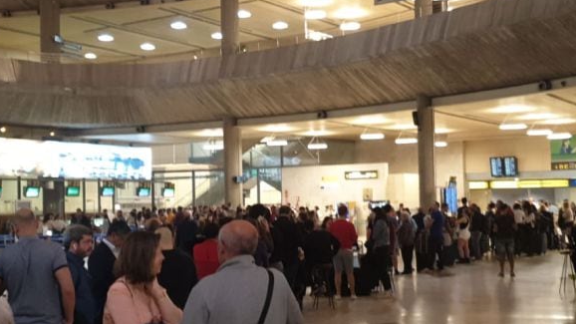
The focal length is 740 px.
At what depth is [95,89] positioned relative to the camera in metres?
23.1

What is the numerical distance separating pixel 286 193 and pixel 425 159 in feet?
27.5

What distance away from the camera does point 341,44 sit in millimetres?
19608

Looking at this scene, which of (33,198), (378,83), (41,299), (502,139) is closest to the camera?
(41,299)

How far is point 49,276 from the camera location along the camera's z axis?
4.77m

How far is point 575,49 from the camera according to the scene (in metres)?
15.4

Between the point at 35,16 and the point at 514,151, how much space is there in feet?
64.9

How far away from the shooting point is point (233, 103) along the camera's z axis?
23.0 meters

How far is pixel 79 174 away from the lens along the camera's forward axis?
25.1m

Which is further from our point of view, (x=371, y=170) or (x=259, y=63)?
(x=371, y=170)

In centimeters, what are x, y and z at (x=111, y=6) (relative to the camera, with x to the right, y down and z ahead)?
(-600, -528, 2501)

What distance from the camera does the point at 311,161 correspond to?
102 ft

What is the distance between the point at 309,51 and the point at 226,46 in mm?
3415

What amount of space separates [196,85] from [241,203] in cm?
448

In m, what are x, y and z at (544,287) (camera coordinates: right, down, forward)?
(4.84, 2.37, 13.85)

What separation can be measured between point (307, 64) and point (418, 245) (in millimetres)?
5986

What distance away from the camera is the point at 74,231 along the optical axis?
18.4 ft

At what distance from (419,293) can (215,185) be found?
574 inches

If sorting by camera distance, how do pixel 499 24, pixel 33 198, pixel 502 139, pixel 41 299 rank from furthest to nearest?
pixel 502 139
pixel 33 198
pixel 499 24
pixel 41 299

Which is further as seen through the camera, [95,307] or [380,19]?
[380,19]

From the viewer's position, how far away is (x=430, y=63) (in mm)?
18186

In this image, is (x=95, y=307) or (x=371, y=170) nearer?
(x=95, y=307)

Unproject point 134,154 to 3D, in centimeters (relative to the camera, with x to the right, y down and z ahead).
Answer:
(-564, -29, 2696)
